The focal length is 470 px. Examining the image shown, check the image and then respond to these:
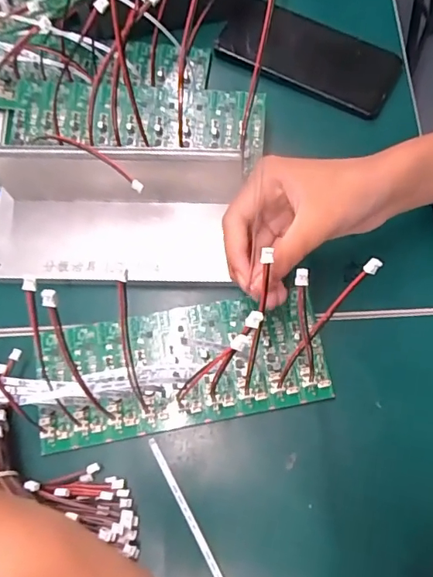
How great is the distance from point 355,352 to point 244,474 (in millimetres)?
116

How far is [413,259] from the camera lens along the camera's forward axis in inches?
13.46

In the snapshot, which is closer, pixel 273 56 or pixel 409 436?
pixel 409 436

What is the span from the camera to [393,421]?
0.31 metres

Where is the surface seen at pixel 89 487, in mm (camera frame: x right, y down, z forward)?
(-80, 127, 297)

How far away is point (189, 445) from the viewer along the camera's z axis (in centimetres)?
31.2

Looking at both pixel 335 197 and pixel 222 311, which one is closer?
pixel 335 197

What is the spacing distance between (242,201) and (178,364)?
12.0cm

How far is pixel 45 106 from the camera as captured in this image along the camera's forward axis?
0.40 m

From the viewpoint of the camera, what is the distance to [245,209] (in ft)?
0.94

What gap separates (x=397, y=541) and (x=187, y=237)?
253mm

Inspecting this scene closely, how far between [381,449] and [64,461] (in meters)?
0.21

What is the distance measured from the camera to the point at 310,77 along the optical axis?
41.3 cm

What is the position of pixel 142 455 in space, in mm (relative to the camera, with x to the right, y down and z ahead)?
(-49, 112, 312)

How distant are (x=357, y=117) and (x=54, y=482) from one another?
14.36 inches

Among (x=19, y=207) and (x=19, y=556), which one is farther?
(x=19, y=207)

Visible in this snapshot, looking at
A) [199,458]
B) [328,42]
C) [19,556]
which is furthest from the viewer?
[328,42]

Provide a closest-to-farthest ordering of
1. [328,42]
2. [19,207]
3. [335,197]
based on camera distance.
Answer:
[335,197] → [19,207] → [328,42]

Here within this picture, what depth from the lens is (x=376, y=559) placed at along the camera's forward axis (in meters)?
0.27

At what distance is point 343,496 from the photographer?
292mm

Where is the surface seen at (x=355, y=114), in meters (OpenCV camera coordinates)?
(0.119, -0.147, 0.404)

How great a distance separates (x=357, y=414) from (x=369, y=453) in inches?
1.04

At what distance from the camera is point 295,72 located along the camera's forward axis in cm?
41.3
